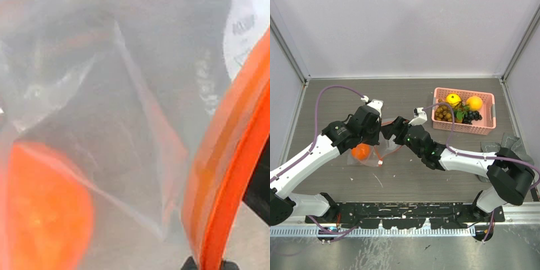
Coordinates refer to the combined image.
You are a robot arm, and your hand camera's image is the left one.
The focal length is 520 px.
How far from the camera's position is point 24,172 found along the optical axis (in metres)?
0.337

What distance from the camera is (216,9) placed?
327 millimetres

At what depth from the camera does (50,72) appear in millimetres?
338

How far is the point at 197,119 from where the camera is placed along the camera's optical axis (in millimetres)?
327

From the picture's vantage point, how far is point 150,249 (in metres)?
0.333

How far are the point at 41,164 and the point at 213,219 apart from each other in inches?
9.08

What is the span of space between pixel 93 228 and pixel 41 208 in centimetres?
3.4

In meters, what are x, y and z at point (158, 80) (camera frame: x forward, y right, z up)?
(0.333, 0.016, 0.033)

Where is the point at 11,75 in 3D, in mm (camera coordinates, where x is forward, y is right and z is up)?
(338, -73, 35)

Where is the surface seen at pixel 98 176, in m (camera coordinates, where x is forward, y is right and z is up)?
(0.336, -0.022, -0.026)

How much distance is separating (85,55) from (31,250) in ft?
0.412

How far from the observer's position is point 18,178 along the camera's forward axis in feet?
1.105

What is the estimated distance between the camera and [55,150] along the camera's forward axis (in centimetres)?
33.8

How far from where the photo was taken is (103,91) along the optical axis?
1.103 ft

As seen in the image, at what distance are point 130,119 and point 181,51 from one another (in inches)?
2.05

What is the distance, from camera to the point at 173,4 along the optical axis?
1.081ft

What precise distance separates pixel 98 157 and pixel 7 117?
6.0cm
